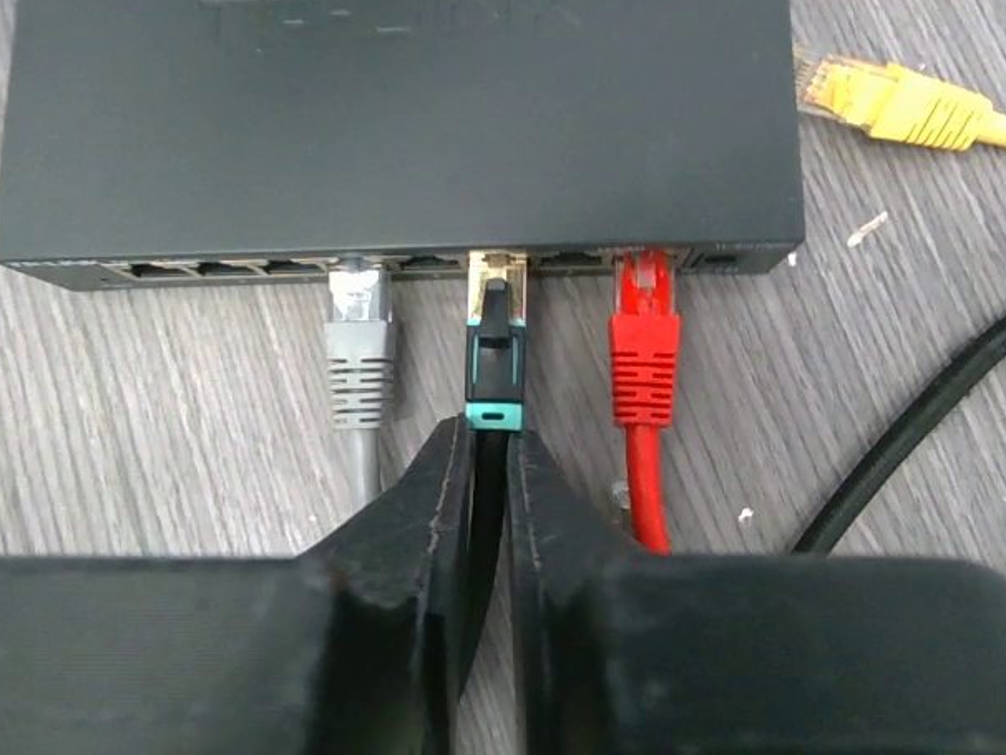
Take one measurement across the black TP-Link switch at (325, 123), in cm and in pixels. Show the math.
Actual span ≈ 15.9 cm
Endpoints: (5, 123), (794, 123)
Apparent span = 794 - 5 = 789 px
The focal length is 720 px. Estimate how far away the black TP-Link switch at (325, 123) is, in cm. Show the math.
Depth = focal length * actual span / apparent span = 720 * 15.9 / 789 = 14.5 cm
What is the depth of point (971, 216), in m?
0.15
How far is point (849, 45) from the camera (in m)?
0.16
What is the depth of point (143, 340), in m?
0.16
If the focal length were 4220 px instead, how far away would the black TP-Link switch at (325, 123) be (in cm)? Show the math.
Depth = focal length * actual span / apparent span = 4220 * 15.9 / 789 = 85.0 cm
